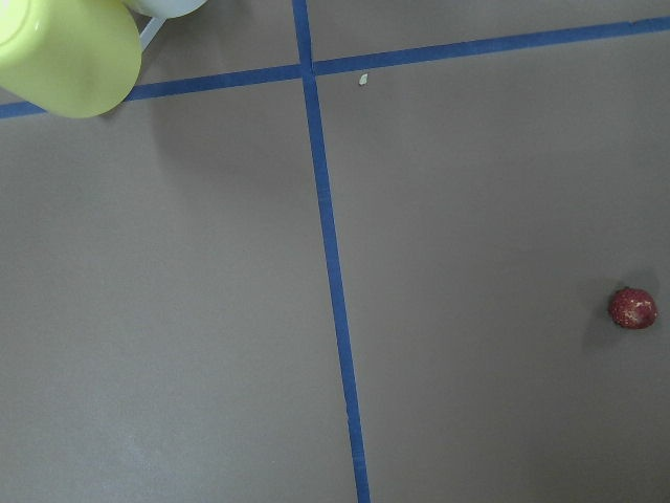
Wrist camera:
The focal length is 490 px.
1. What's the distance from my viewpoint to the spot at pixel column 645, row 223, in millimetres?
That's 365 mm.
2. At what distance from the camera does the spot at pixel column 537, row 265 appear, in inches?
Maybe 14.5 in.
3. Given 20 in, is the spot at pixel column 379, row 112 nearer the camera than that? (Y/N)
Y
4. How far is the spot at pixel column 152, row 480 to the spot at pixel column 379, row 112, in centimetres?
They're about 33.9 cm apart.
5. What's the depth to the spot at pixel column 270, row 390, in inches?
About 15.0 in from the camera.
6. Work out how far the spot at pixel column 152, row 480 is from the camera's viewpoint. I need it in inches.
Close to 15.4 in.
